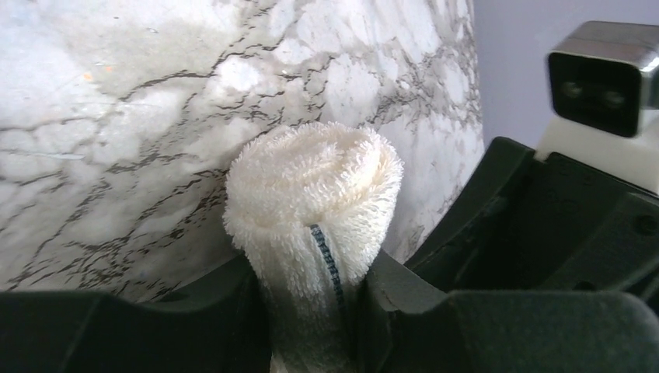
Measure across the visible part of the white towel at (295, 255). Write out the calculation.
Actual span ≈ 7.9 cm
Edges: (272, 350), (327, 124)
Apparent span = √((327 - 272)² + (350 - 124)²) = 233 px
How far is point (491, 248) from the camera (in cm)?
18.3
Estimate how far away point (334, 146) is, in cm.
10.7
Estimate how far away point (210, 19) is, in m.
0.127
